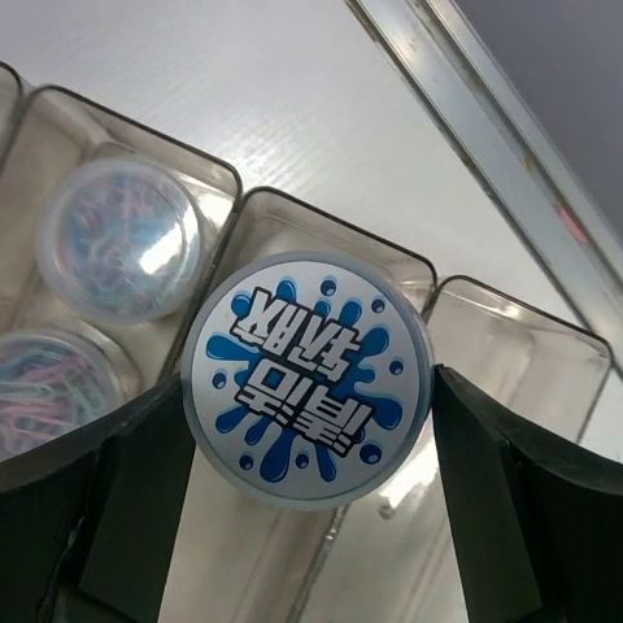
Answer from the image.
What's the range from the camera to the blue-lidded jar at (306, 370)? That's 12.7 cm.
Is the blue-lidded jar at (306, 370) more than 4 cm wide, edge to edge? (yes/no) Yes.
